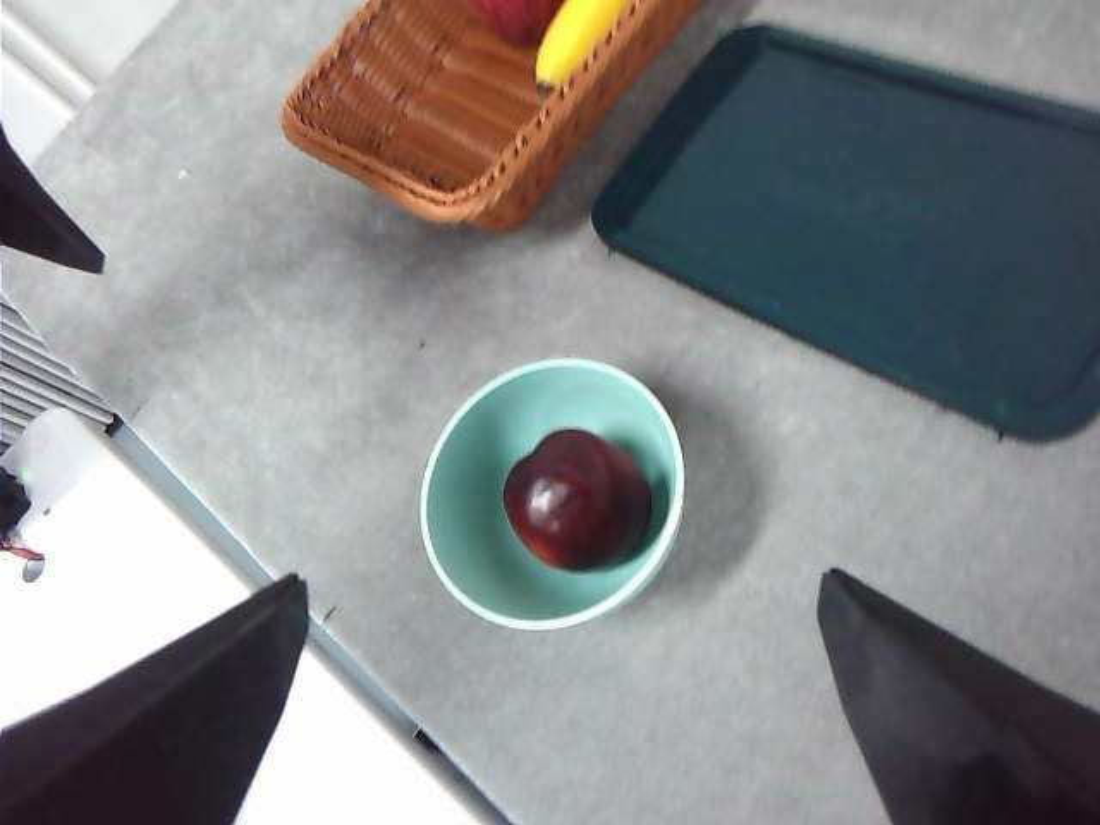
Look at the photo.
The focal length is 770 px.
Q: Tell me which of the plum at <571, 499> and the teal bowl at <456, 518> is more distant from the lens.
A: The teal bowl.
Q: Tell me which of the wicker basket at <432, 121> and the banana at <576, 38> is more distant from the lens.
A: The wicker basket.
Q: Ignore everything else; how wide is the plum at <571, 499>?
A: ~6.1 cm.
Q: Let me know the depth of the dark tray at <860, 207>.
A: ~38.7 cm.
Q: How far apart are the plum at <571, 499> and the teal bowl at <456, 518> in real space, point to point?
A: ~7.5 cm.
